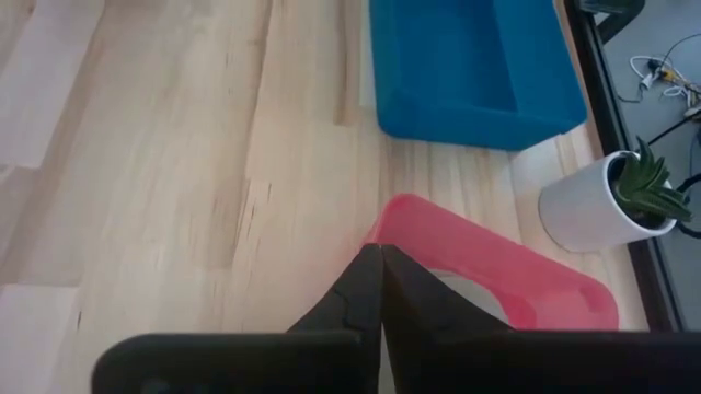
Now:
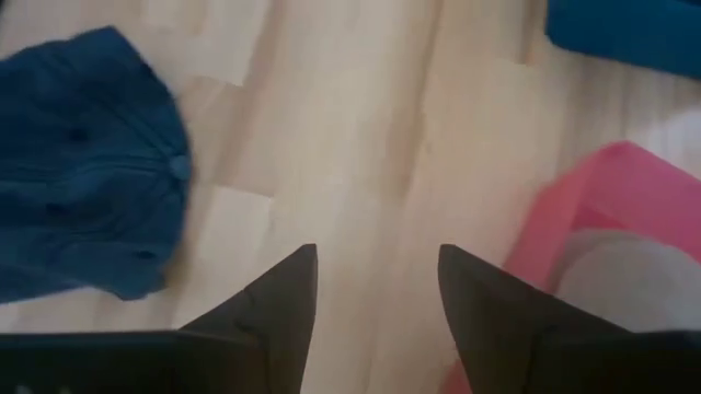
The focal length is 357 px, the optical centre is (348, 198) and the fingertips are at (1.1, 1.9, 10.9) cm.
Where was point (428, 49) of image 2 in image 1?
[250, 115]
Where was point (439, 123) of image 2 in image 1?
[264, 185]
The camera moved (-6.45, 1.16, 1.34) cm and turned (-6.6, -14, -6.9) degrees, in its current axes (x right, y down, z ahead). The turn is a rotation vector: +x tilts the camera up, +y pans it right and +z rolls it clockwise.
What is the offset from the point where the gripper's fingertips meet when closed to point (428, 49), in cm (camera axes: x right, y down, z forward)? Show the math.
Match in image 1: (250, 115)
Lens distortion: small
With the camera's turn undone = (250, 115) rotated by (6.6, 14, 6.9) degrees = (351, 68)
Shift in x = 351 − 428 = -77 px
Pixels from centre = 351 − 348 = 3 px
Depth = (focal length × move right − pixels from centre × move ahead) ÷ shift = (357 × (-6.45) − 3 × 1.34) ÷ (-77) = (-2302.65 − 4.02) ÷ (-77) = -2306.67 ÷ (-77) = 30.0 cm
Right of the camera ≈ 6.8 cm
Down from the camera ≈ -12.6 cm
Offset = (right, down, depth) − fingertips = (6.8, -12.6, 30.0) − (1.1, 1.9, 10.9) = (5.7, -14.5, 19.1) cm
Between the fingers? no
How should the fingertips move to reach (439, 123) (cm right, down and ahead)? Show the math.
Match in image 1: (264, 185)
Lens distortion: small
With the camera's turn undone = (264, 185) rotated by (6.6, 14, 6.9) degrees = (357, 140)
Shift in x = 357 − 439 = -82 px
Pixels from centre = 357 − 348 = 9 px
Depth = (focal length × move right − pixels from centre × move ahead) ÷ shift = (357 × (-6.45) − 9 × 1.34) ÷ (-82) = (-2302.65 − 12.06) ÷ (-82) = -2314.71 ÷ (-82) = 28.2 cm
Right of the camera = (x − centre x) × depth ÷ focal length = (439 − 348) × 28.2 ÷ 357 = 7.2 cm
Down from the camera = (y − centre y) × depth ÷ focal length = (123 − 198) × 28.2 ÷ 357 = -5.9 cm
Offset = (right, down, depth) − fingertips = (7.2, -5.9, 28.2) − (1.1, 1.9, 10.9) = (6.1, -7.8, 17.3) cm
Between the fingers? no
